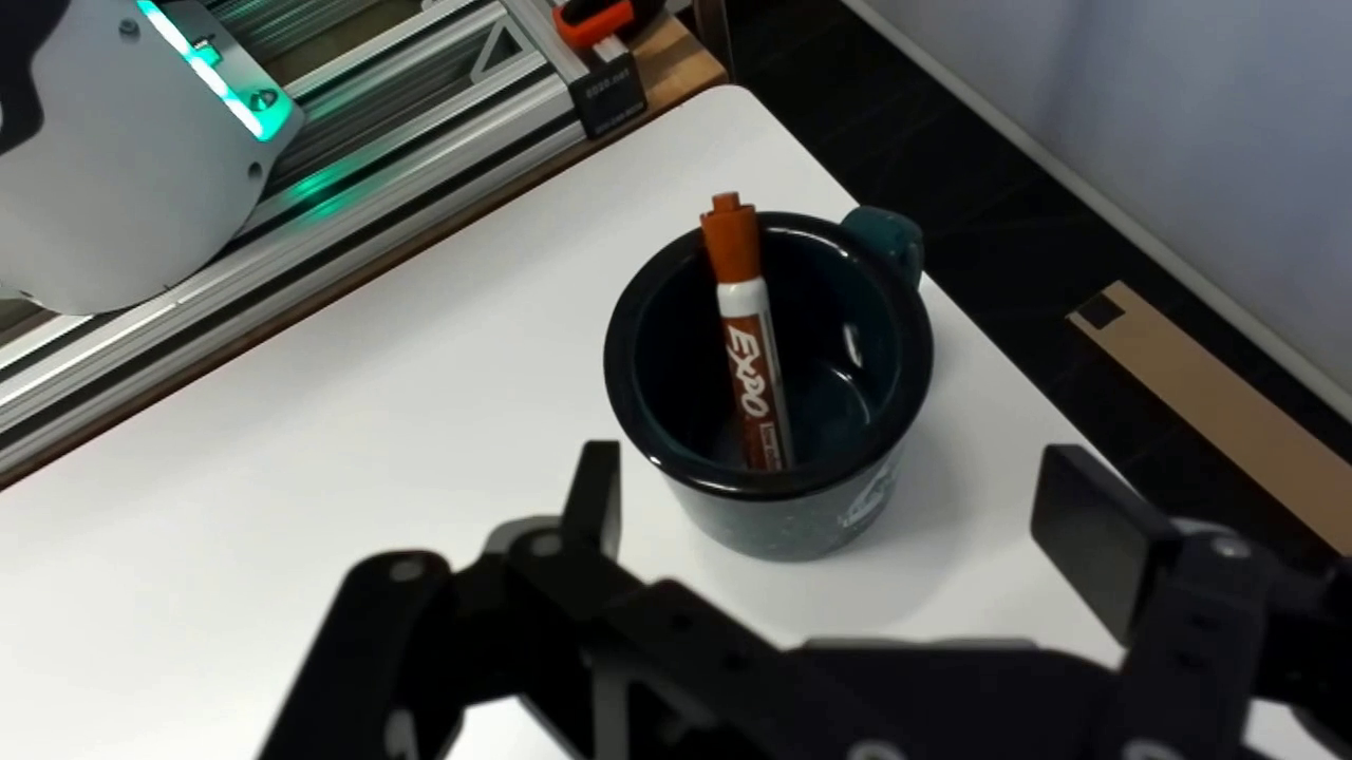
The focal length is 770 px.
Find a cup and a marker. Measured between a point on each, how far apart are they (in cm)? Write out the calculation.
Cup: pixel (790, 513), depth ≈ 23.9 cm
Marker: pixel (730, 228), depth ≈ 25.0 cm
Offset in the image plane ≈ 9.2 cm
Depth offset = 25.0 − 23.9 = 1.1 cm
Distance = √(offset in the image plane² + depth offset²) = √(9.2² + 1.1²) = 9.3 cm
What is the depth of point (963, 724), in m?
0.08
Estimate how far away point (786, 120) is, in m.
1.41
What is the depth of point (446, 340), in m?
0.38
